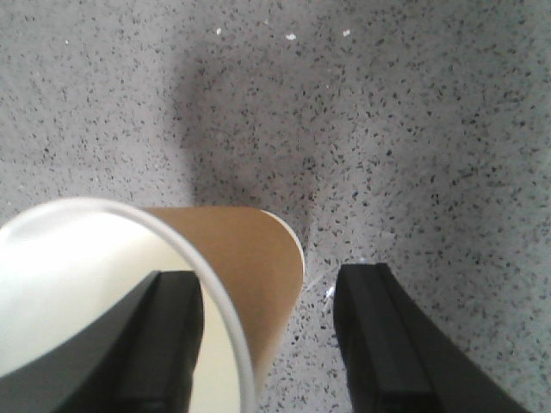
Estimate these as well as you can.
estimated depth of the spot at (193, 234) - 11 cm
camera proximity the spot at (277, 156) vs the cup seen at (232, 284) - the cup seen at (232, 284)
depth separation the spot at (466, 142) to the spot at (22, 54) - 7 cm
